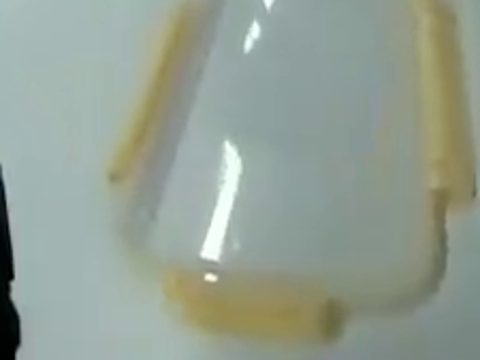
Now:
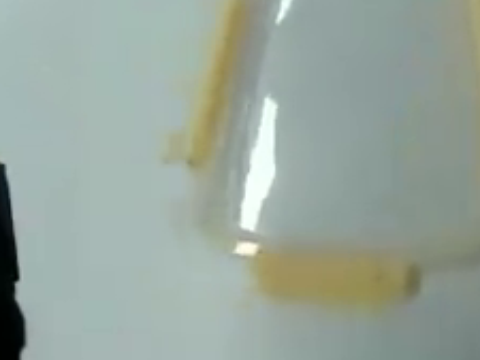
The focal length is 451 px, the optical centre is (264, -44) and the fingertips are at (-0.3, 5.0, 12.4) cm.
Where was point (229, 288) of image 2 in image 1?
[157, 316]
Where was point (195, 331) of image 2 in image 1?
[118, 355]
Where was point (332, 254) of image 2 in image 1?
[259, 287]
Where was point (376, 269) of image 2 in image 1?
[301, 308]
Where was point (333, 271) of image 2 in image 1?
[258, 305]
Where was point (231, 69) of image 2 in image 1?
[166, 90]
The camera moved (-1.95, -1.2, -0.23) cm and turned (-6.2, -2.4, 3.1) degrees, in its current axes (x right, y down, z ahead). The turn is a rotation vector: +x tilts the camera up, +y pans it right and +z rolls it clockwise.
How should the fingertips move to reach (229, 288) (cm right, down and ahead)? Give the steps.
Same point in image 1: (157, 316)
Lens distortion: too large to triangulate
Depth ≈ 15.9 cm
Right of the camera ≈ -1.6 cm
Down from the camera ≈ 14.7 cm
From the fingertips = (right, down, depth) - fingertips = (-1.6, 14.7, 15.9) - (-0.3, 5.0, 12.4) = (-1.3, 9.7, 3.5) cm
Between the fingers? no
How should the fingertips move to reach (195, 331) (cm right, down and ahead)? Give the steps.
Same point in image 1: (118, 355)
Lens distortion: too large to triangulate
Depth ≈ 14.6 cm
Right of the camera ≈ -3.1 cm
Down from the camera ≈ 16.6 cm
From the fingertips = (right, down, depth) - fingertips = (-3.1, 16.6, 14.6) - (-0.3, 5.0, 12.4) = (-2.8, 11.6, 2.2) cm
Between the fingers? no
